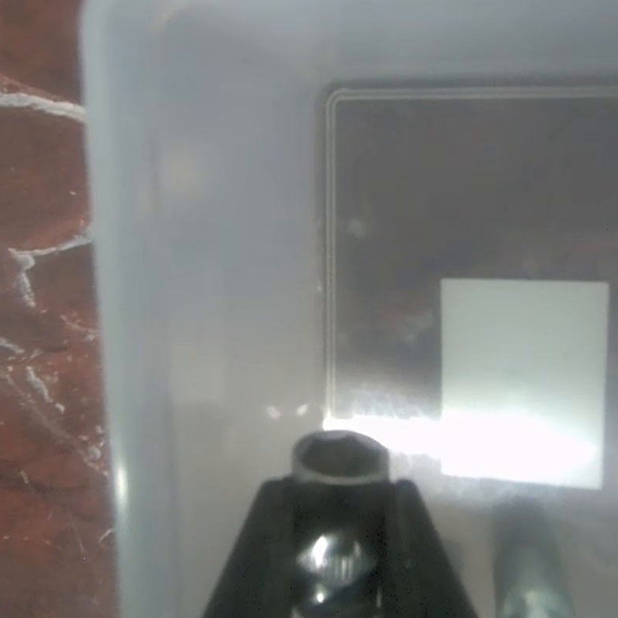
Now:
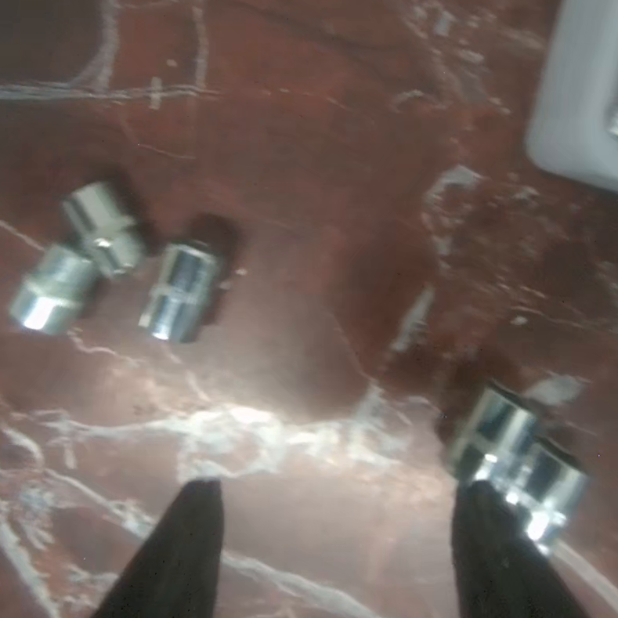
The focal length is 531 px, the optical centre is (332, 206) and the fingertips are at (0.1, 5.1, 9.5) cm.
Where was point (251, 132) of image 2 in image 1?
out of view
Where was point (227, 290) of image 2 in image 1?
out of view
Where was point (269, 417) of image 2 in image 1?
out of view
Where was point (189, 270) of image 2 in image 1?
out of view
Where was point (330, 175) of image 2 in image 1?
[67, 610]
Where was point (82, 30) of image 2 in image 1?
out of view
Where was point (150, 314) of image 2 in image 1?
out of view
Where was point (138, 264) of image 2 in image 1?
out of view
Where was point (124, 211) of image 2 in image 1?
out of view
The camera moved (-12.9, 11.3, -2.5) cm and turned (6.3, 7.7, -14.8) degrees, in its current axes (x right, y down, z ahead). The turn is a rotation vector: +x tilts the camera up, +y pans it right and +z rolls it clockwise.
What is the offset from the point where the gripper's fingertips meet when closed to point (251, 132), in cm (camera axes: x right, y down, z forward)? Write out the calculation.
Same point in image 1: out of view, so can't triangulate
Depth by eye ≈ 16.3 cm
Right of the camera ≈ -2.5 cm
Down from the camera ≈ -2.1 cm
From the fingertips = (right, down, depth) − fingertips = (-2.5, -2.1, 16.3) − (0.1, 5.1, 9.5) = (-2.6, -7.2, 6.8) cm
Is that point where the fingertips would close? no
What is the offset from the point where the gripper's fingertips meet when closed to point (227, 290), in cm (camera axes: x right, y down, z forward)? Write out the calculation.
Same point in image 1: out of view, so can't triangulate
Depth by eye ≈ 16.4 cm
Right of the camera ≈ -3.3 cm
Down from the camera ≈ 2.4 cm
From the fingertips = (right, down, depth) − fingertips = (-3.3, 2.4, 16.4) − (0.1, 5.1, 9.5) = (-3.4, -2.7, 6.9) cm
Is that point where the fingertips would close? no
